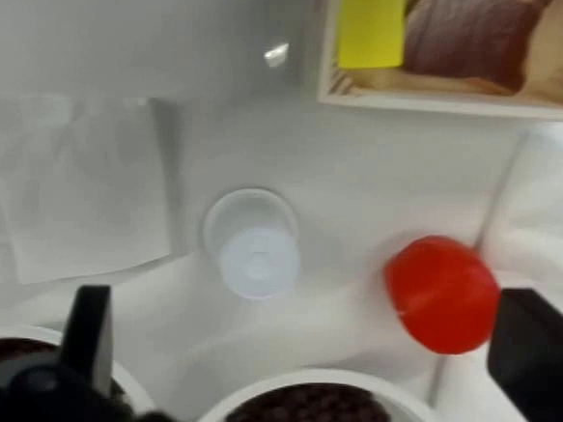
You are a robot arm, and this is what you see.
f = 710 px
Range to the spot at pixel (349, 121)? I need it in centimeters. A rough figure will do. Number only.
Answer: 37
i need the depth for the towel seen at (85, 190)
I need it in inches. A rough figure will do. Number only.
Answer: 14
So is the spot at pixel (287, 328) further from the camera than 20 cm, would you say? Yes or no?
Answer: Yes.
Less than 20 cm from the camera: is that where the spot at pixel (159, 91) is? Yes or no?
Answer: No.
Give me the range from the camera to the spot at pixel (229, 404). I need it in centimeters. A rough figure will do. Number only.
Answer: 35
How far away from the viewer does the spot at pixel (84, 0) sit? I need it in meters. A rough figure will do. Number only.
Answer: 0.34
